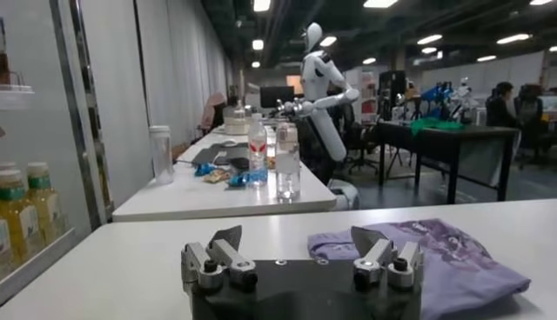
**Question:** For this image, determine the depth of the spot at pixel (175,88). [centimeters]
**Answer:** approximately 395.2 cm

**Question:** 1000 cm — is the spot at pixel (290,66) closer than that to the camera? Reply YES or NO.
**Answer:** YES

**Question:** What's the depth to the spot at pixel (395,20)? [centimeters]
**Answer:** approximately 654.2 cm

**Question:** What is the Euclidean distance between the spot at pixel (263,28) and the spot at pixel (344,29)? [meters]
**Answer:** approximately 1.897 m

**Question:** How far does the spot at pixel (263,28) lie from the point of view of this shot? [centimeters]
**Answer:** approximately 664.8 cm

